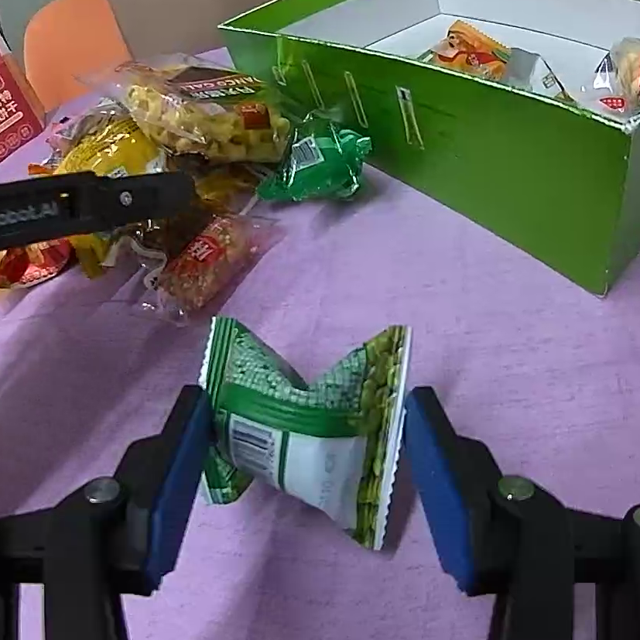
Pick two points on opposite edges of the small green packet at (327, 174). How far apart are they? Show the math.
Physical size ≈ 3.5 cm
Edge pixels: (286, 152), (356, 190)
Apparent size = √((356 - 286)² + (190 - 152)²) = 80 px
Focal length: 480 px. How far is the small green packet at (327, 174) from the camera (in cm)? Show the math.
Distance from the camera = focal length · physical size / apparent size = 480 · 3.5 / 80 = 21.0 cm
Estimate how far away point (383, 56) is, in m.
0.165
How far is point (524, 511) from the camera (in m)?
0.069
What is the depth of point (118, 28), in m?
0.814
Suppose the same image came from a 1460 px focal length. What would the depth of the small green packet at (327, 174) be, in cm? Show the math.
Distance from the camera = focal length · physical size / apparent size = 1460 · 3.5 / 80 = 63.9 cm
